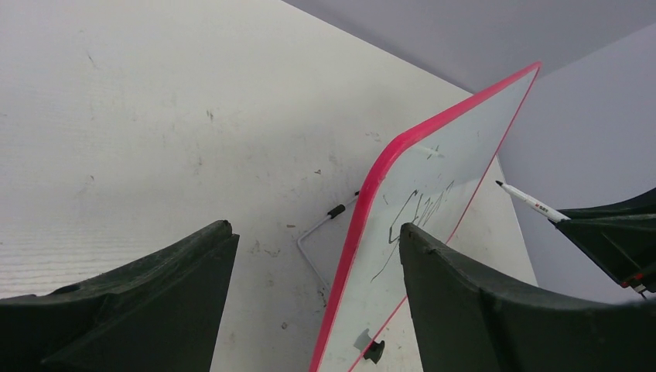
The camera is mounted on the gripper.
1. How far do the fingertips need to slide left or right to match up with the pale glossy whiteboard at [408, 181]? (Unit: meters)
Roughly 0.05 meters right for the pale glossy whiteboard at [408, 181].
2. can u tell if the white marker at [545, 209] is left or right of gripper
I'd say right.
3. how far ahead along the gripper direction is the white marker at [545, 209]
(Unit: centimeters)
Roughly 11 centimeters.
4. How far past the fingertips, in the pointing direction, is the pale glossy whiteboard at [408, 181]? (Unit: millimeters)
About 32 millimeters, forward only.
